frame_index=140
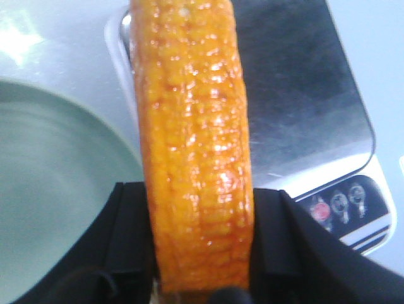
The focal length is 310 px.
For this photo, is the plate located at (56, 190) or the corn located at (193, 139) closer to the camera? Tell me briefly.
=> That would be the corn.
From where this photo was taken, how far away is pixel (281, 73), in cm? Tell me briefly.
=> Somewhere near 19.4 cm.
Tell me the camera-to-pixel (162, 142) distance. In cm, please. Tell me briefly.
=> 9.0 cm, roughly.
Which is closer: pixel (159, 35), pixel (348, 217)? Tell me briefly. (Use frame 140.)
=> Pixel (159, 35) is closer to the camera.
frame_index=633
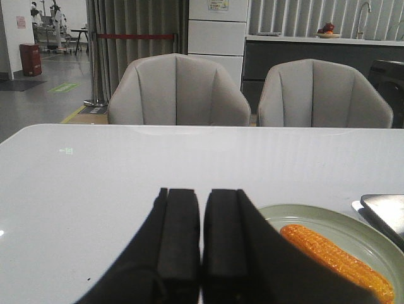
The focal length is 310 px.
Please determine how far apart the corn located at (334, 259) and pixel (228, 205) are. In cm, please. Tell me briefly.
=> Somewhere around 27.7 cm.
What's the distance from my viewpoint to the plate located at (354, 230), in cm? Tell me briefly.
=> Its depth is about 41.5 cm.
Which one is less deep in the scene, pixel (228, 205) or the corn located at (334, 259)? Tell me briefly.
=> Pixel (228, 205) is nearer.
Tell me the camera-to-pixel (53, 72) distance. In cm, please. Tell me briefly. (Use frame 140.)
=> Depth: 19.9 cm.
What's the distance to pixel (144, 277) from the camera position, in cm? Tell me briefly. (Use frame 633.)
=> 6.7 cm, roughly.
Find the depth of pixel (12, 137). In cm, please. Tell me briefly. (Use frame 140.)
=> I'd estimate 18.3 cm.
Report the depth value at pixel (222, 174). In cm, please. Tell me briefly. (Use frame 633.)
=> I'd say 59.8 cm.
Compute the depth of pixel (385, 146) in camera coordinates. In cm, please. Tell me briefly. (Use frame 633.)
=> Close to 78.2 cm.
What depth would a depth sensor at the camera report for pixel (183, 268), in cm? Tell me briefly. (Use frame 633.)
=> Looks like 7.4 cm.
